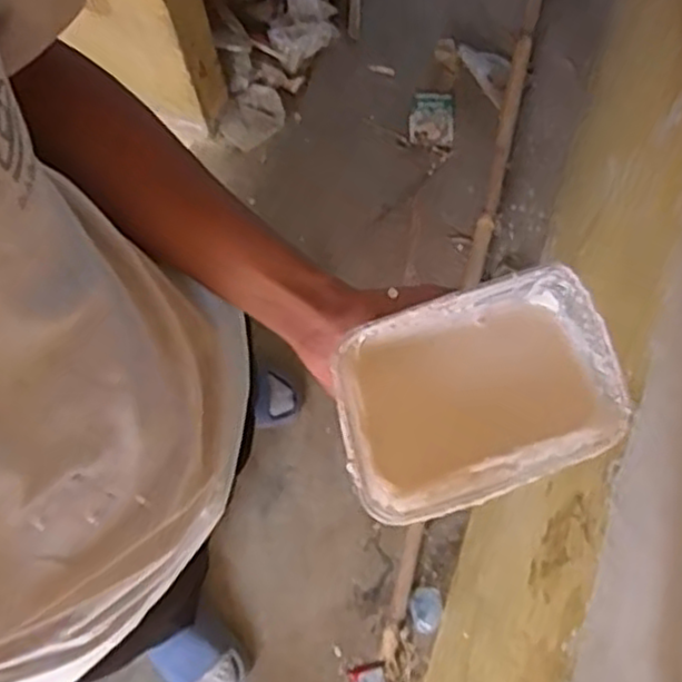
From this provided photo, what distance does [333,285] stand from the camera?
0.513m

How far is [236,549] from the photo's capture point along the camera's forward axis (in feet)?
4.878

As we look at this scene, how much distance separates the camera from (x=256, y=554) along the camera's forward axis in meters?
1.491

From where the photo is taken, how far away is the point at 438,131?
158.0cm

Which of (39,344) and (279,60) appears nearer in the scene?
(39,344)

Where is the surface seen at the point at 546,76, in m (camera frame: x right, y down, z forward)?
(0.435, -0.559, 1.575)

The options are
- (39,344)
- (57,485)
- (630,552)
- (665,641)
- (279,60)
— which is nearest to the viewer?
(39,344)

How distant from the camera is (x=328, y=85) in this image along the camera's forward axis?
1.621 meters

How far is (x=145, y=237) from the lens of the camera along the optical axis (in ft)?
1.650

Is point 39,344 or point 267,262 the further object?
point 267,262

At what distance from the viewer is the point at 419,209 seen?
62.73 inches

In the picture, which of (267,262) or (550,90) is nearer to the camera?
(267,262)

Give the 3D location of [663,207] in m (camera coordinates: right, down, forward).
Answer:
(0.370, -0.153, 0.862)

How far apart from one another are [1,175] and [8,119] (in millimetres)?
21

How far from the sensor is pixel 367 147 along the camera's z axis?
1.611 m

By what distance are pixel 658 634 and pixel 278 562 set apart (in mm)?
966

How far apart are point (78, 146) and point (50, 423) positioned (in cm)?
18.6

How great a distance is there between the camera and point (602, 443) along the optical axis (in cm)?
47.0

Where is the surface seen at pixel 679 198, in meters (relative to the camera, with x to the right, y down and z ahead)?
(0.367, -0.154, 0.812)

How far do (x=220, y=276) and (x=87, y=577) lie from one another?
18.7cm

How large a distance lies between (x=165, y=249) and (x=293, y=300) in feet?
0.287

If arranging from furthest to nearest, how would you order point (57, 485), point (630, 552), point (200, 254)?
point (630, 552)
point (200, 254)
point (57, 485)

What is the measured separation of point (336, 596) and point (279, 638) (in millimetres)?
118
